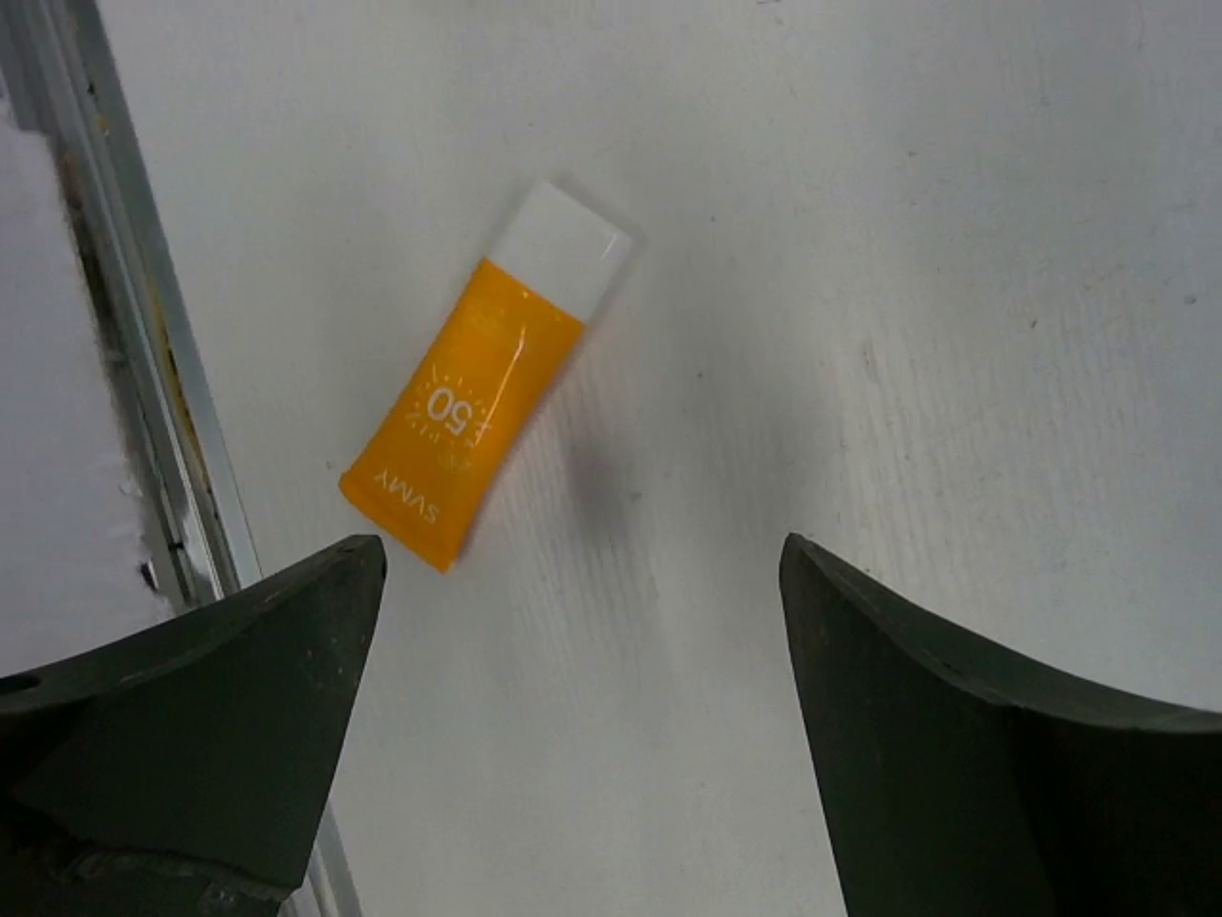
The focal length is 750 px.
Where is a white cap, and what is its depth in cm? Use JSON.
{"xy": [562, 249], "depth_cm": 20.4}
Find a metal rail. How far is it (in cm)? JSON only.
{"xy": [134, 383], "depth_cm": 26.0}
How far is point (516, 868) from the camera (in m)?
0.255
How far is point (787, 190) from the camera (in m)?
0.207
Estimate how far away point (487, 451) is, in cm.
21.9
